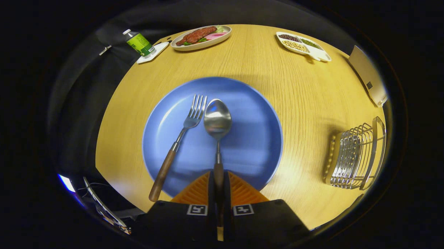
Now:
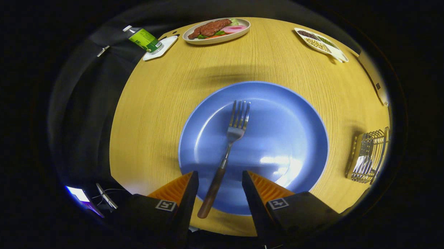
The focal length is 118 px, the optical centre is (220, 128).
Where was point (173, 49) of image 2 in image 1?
[162, 54]
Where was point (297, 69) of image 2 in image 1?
[265, 68]
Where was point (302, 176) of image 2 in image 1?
[259, 172]
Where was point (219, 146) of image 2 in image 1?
[179, 136]
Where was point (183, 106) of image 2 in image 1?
hidden
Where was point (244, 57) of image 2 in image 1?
[216, 61]
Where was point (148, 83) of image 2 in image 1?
[136, 84]
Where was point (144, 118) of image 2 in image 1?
[129, 113]
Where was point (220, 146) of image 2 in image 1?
[179, 136]
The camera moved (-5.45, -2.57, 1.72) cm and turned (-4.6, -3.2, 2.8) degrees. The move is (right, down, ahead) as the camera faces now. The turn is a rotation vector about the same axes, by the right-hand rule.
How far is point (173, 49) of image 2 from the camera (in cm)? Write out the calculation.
In image 1: (162, 54)
Lens distortion: too large to triangulate
Depth by eye ≈ 26.9 cm
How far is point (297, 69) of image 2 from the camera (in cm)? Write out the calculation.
In image 1: (265, 68)
Lens distortion: too large to triangulate
Depth by eye ≈ 16.0 cm
